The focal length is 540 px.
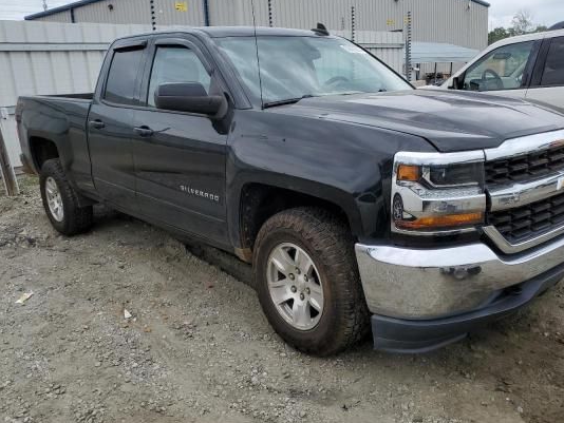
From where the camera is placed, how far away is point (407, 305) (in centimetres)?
252

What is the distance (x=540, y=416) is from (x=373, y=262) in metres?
1.09

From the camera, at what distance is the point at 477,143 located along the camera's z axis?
8.12 ft

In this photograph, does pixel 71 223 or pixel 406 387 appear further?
pixel 71 223

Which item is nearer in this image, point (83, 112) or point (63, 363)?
point (63, 363)

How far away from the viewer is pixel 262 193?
3.26m

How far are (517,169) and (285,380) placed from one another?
1638 mm

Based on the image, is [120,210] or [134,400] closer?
[134,400]

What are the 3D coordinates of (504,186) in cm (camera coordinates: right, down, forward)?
(105, -12, 253)

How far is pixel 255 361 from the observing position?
3.17 m

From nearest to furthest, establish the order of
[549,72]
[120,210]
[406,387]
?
[406,387] < [120,210] < [549,72]

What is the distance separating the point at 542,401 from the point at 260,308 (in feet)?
6.12

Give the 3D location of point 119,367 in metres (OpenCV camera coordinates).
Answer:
(-0.93, 0.90, 3.19)

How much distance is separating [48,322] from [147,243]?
1.60m

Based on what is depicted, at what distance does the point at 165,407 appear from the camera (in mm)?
2811

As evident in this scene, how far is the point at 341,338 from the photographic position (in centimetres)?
288

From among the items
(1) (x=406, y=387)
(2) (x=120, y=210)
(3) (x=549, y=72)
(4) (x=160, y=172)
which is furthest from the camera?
(3) (x=549, y=72)

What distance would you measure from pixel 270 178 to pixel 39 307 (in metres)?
2.16

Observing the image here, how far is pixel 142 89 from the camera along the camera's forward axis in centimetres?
421

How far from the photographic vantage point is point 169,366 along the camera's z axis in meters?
3.18

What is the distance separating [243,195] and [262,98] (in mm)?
612

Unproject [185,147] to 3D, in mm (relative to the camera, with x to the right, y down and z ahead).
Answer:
(-640, -428, 3614)

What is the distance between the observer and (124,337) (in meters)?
3.53
